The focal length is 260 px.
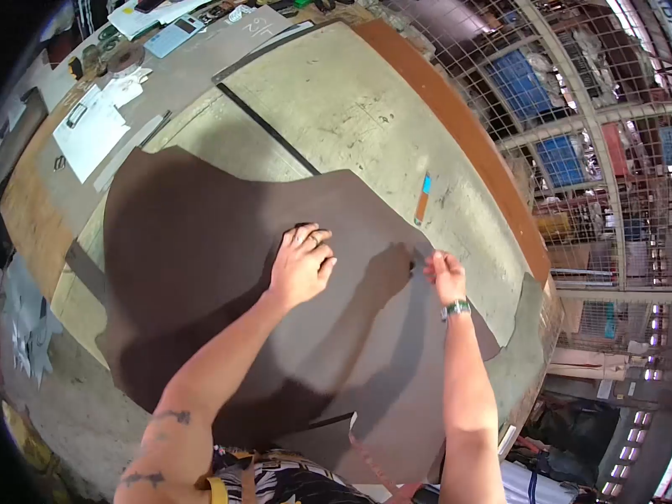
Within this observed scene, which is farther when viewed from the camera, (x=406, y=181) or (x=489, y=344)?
(x=489, y=344)

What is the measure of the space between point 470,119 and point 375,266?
0.70 meters

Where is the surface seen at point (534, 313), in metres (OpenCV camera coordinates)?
(0.946, 0.291, 0.945)

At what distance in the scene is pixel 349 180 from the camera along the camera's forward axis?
538 millimetres

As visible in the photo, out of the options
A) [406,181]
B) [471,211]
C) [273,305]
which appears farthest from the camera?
[471,211]

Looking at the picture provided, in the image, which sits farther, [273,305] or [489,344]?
[489,344]

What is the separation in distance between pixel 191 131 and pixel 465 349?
63.5cm

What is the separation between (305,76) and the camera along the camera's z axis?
1.654 feet

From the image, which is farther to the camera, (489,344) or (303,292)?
(489,344)

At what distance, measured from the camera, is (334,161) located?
1.727ft

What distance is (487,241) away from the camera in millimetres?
750

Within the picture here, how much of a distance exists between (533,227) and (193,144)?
1355mm

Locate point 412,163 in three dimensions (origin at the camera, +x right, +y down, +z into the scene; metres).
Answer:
(0.195, -0.233, 0.628)

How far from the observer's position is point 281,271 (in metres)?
0.43

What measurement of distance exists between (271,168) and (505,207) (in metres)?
0.91

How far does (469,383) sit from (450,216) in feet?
1.58

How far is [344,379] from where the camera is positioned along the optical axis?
1.680ft

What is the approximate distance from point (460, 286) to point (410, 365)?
271 mm

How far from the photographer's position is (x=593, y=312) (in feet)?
3.60

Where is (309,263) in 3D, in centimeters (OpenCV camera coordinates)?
(-4.3, 1.9, 42.6)

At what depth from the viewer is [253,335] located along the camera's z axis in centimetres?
38.8

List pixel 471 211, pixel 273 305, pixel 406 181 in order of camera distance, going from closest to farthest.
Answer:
pixel 273 305
pixel 406 181
pixel 471 211

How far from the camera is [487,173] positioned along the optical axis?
82.7 centimetres
